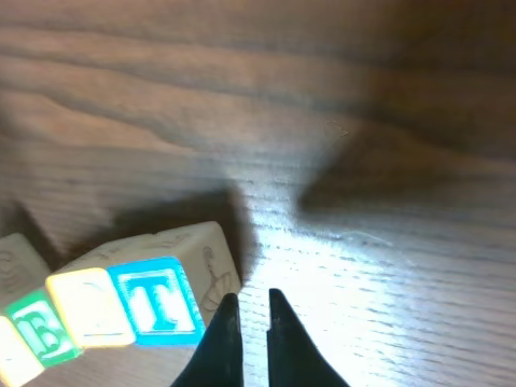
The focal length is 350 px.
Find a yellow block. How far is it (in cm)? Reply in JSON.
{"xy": [82, 291], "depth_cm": 12.0}
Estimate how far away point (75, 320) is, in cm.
12.6
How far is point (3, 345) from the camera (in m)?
0.15
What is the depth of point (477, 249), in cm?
10.0
